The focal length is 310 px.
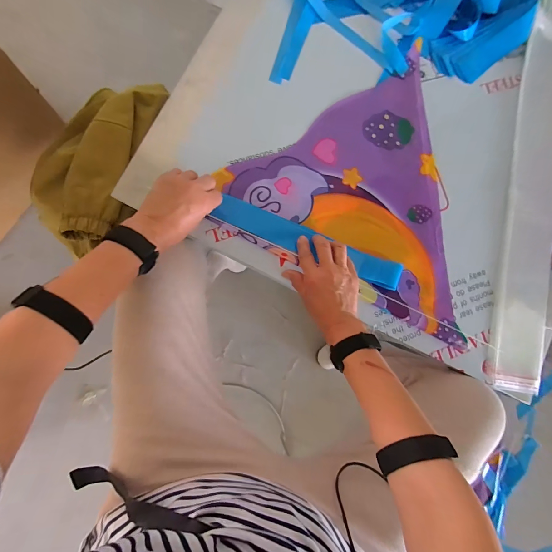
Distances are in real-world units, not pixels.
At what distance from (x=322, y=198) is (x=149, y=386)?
386mm

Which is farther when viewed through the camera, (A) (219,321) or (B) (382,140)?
(A) (219,321)

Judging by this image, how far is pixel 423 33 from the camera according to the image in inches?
22.18

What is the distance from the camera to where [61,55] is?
0.85 metres

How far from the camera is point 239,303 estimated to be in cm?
93.7

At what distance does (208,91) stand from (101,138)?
19.1 centimetres

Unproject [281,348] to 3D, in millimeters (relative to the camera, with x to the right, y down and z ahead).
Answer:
(17, 222, 939)

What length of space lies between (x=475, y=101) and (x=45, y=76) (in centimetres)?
103.3

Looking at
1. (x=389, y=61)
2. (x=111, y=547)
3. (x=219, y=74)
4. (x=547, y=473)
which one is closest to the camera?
(x=111, y=547)

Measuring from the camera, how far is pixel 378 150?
543 mm

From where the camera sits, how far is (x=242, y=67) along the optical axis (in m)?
0.51

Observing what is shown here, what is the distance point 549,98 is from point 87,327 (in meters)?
0.88

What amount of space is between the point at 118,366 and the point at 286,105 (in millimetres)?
492

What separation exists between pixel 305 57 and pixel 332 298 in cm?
42.7

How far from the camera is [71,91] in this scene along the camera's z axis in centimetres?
83.8

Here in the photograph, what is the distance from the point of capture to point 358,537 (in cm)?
40.4

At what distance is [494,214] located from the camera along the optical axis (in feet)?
1.83

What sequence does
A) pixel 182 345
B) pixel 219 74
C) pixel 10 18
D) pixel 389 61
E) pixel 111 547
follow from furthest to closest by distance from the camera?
pixel 10 18 > pixel 389 61 > pixel 219 74 > pixel 182 345 > pixel 111 547

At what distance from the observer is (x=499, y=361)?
1.735ft

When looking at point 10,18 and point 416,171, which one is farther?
point 10,18

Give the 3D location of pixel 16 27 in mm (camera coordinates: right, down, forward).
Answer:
(-678, -648, 800)

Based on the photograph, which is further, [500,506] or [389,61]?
[500,506]

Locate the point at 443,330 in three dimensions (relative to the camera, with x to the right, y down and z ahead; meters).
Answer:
(0.279, 0.091, 0.510)
